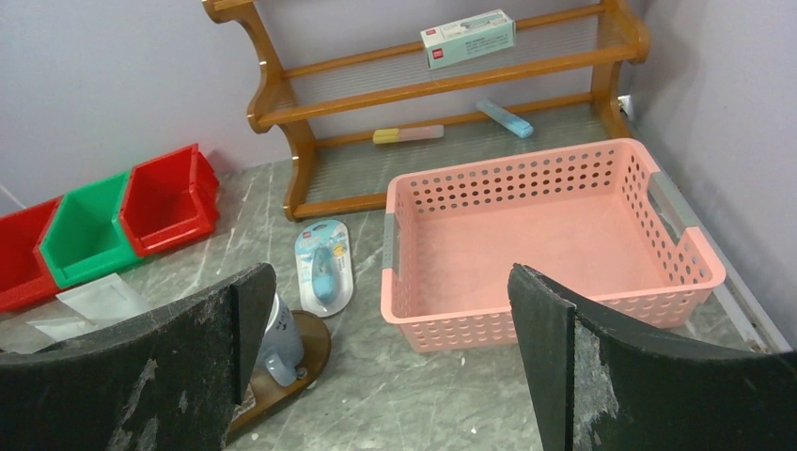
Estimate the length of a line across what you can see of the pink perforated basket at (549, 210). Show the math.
Actual size ≈ 29.3 cm
Opposite edges: (386, 259), (697, 228)
Apparent size = √((697 − 386)² + (259 − 228)²) = 313 px
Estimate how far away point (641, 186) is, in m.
0.446
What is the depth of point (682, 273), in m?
0.379
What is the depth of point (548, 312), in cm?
10.7
